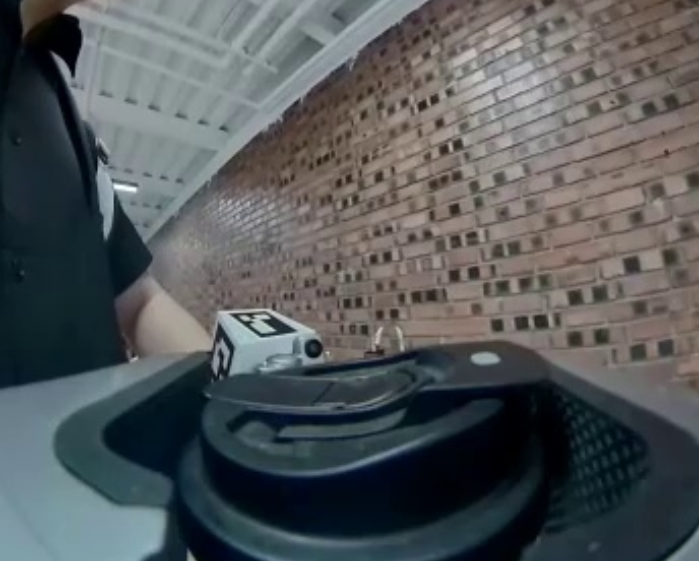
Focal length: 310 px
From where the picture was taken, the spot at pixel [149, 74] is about 2.012 m away.
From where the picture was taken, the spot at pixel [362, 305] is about 1.390 m away.
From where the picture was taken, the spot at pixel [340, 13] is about 1.547 m away.
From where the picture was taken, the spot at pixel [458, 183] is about 1.037 m away.
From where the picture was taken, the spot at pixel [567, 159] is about 0.757 m away.
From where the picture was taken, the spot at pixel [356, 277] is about 1.421 m away.
